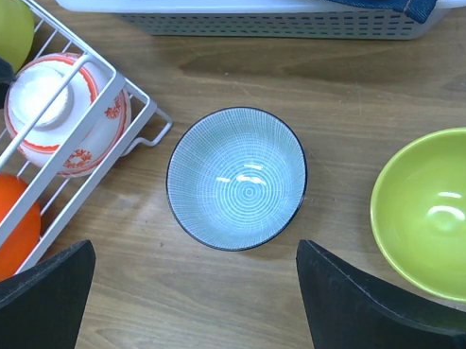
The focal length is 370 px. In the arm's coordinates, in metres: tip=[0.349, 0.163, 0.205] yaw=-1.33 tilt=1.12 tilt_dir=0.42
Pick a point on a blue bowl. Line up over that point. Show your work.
Blue bowl: pixel (236, 179)
Where the gripper would land: (274, 266)
Gap right in the image ≈ -0.025 m
Gap up in the image ≈ 0.074 m
Image right, in the arm's axes = (cos(yaw), sin(yaw)) = (cos(-1.33), sin(-1.33)) = (0.238, -0.971)
Image up, in the arm's axes = (-sin(yaw), cos(yaw)) = (0.971, 0.238)
Move = gap right × image right + gap up × image up = -0.025 × (0.238, -0.971) + 0.074 × (0.971, 0.238) = (0.066, 0.042) m
Target = tip + move = (0.349, 0.163) + (0.066, 0.042) = (0.415, 0.205) m
Length of the move = √(0.066² + 0.042²) = 0.078 m
Lined up before the move (within 0.02 m)? 0.078 ≥ 0.02, so no
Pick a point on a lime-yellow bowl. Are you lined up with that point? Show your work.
Lime-yellow bowl: pixel (440, 196)
Where the gripper would land: (274, 266)
Gap right in the image ≈ 0.128 m
Gap up in the image ≈ 0.046 m
Image right, in the arm's axes = (cos(yaw), sin(yaw)) = (cos(-1.33), sin(-1.33)) = (0.238, -0.971)
Image up, in the arm's axes = (-sin(yaw), cos(yaw)) = (0.971, 0.238)
Move = gap right × image right + gap up × image up = 0.128 × (0.238, -0.971) + 0.046 × (0.971, 0.238) = (0.075, -0.113) m
Target = tip + move = (0.349, 0.163) + (0.075, -0.113) = (0.424, 0.050) m
Length of the move = √(0.075² + (-0.113)²) = 0.136 m
Lined up (within 0.02 m)? 0.136 ≥ 0.02, so no
